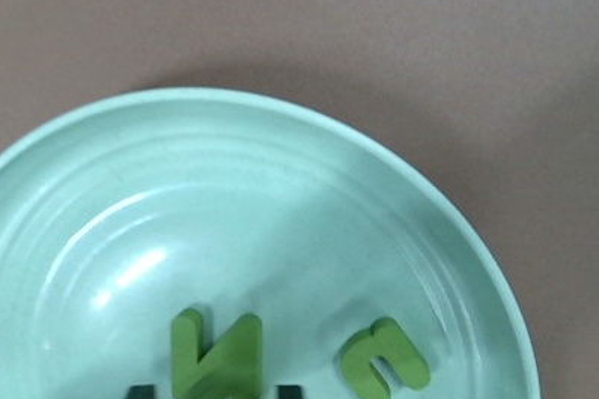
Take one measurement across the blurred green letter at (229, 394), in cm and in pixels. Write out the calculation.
Actual size ≈ 2.9 cm
Endpoints: (174, 395), (263, 394)
Apparent size = √((263 − 174)² + (395 − 394)²) = 89 px
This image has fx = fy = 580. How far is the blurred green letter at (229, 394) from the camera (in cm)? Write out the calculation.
Distance = focal length × actual size ÷ apparent size = 580 × 2.9 ÷ 89 = 18.9 cm
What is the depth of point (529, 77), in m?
0.180
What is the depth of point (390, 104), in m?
0.190
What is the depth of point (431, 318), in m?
0.190
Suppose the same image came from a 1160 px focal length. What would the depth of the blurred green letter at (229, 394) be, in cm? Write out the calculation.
Distance = focal length × actual size ÷ apparent size = 1160 × 2.9 ÷ 89 = 37.8 cm
